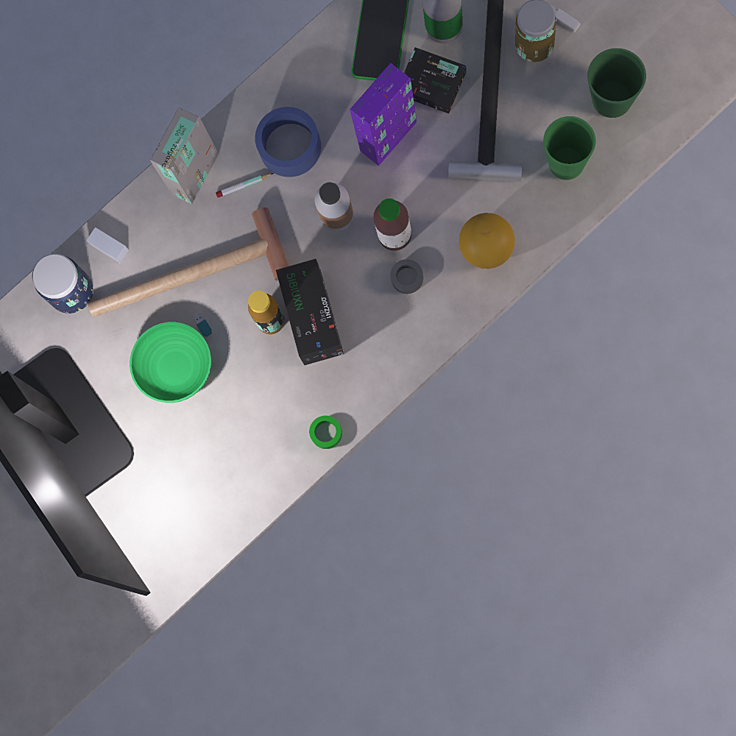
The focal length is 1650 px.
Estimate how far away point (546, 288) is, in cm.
335.3
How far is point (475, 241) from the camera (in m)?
2.414
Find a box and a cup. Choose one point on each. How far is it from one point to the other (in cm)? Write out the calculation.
Box: pixel (434, 79), depth ~ 251.4 cm
Cup: pixel (568, 146), depth ~ 250.0 cm
Difference across the image ~ 22.8 cm
Depth difference = 251.4 - 250.0 = 1.4 cm
Straight-line distance = sqrt(difference across the image**2 + depth difference**2) = sqrt(22.8**2 + 1.4**2) = 22.8 cm
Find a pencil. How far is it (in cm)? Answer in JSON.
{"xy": [242, 185], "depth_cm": 252.6}
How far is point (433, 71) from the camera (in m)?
2.517
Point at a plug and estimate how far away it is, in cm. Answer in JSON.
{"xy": [566, 20], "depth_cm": 253.5}
